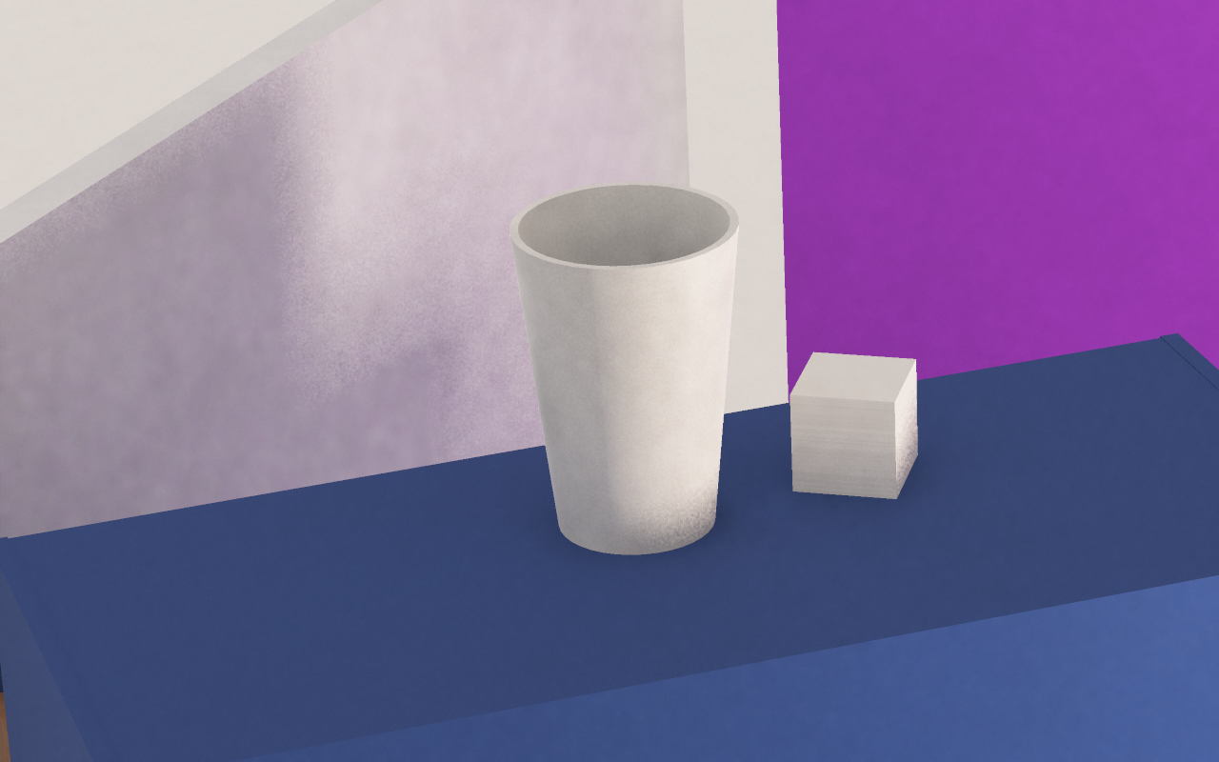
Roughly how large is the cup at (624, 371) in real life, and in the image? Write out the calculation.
Real size ≈ 13.0 cm
Opposite edges: (624, 182), (624, 553)
Apparent size = 553 - 182 = 371 px
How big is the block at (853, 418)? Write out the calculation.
Real size ≈ 5.1 cm
Opposite edges: (849, 494), (858, 356)
Apparent size = sqrt((858 - 849)^2 + (494 - 356)^2) = 138 px
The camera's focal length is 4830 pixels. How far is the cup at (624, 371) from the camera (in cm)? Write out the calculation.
Distance from the camera = focal length * real size / apparent size = 4830 * 13.0 / 371 = 169.2 cm
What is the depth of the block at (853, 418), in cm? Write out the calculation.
Distance from the camera = focal length * real size / apparent size = 4830 * 5.1 / 138 = 178.5 cm
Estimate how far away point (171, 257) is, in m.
2.01
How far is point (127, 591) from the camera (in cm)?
166.1
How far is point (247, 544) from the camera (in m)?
1.69
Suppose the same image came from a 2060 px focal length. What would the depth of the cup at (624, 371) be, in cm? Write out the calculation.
Distance from the camera = focal length * real size / apparent size = 2060 * 13.0 / 371 = 72.2 cm
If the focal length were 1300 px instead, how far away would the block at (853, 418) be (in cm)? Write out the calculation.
Distance from the camera = focal length * real size / apparent size = 1300 * 5.1 / 138 = 48.0 cm
